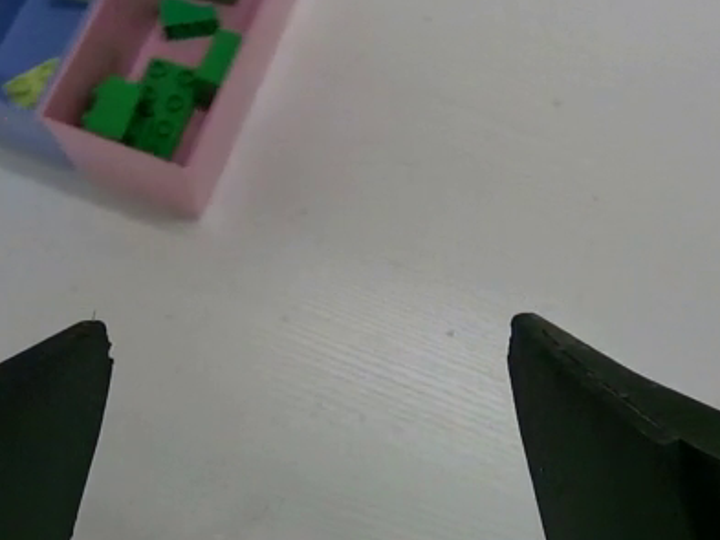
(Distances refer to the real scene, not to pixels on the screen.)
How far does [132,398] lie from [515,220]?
0.225m

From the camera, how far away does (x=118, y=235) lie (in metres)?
0.378

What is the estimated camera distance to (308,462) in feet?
1.192

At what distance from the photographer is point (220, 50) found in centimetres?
37.2

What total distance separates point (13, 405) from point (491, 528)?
0.307m

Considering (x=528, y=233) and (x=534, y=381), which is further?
(x=528, y=233)

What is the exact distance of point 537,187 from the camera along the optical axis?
0.413m

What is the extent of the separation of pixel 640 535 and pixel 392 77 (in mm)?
361

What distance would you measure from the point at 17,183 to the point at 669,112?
377mm

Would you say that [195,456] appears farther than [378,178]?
No

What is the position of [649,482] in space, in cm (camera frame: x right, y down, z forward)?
(3.3, 2.5, 8.6)

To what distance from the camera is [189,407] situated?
36.3 centimetres

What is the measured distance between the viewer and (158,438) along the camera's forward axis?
0.357m

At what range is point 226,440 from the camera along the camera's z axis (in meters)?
0.361

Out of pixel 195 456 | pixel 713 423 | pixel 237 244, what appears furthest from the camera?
pixel 237 244

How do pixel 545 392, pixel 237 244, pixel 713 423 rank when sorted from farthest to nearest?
pixel 237 244
pixel 545 392
pixel 713 423

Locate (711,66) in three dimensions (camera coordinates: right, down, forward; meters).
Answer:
(0.217, -0.126, 0.447)

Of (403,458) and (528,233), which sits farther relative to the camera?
(528,233)

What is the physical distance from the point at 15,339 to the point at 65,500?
266mm

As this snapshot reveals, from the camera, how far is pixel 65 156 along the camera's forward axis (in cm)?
35.6

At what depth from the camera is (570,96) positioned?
43.0 centimetres

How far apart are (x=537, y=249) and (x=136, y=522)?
0.823 ft

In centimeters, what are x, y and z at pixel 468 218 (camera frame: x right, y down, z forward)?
(6.0, -2.9, 40.4)
